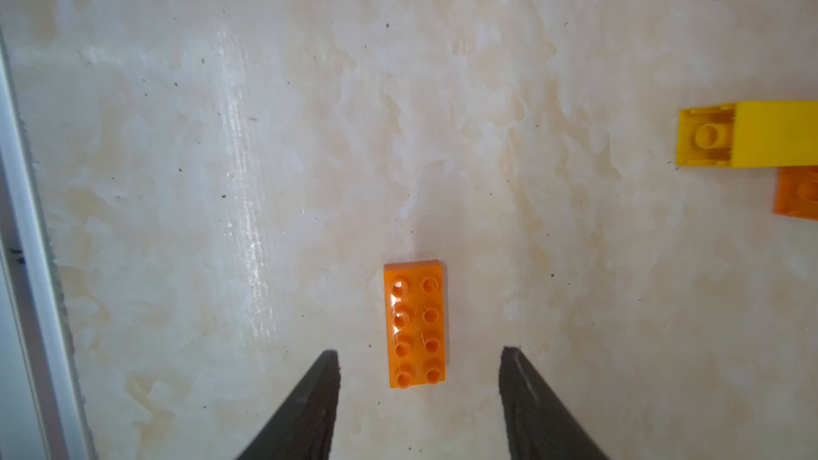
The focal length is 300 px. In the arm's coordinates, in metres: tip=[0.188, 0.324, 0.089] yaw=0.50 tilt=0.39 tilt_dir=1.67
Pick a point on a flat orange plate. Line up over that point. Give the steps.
Flat orange plate: at (415, 323)
Going straight down, the gripper lands at: (398, 284)
Gap right in the image ≈ 0.009 m
Gap up in the image ≈ -0.022 m
Image right, in the arm's axes = (cos(yaw), sin(yaw)) = (cos(0.50), sin(0.50)) = (0.878, 0.479)
Image up, in the arm's axes = (-sin(yaw), cos(yaw)) = (-0.479, 0.878)
Move = gap right * image right + gap up * image up = 0.009 * (0.878, 0.479) + (-0.022) * (-0.479, 0.878) = (0.018, -0.015) m
Goal = tip + move = (0.188, 0.324) + (0.018, -0.015) = (0.206, 0.309) m
Distance to move = sqrt(0.018^2 + (-0.015)^2) = 0.023 m
Lined up to begin with (within 0.02 m)? 0.023 >= 0.02, so no
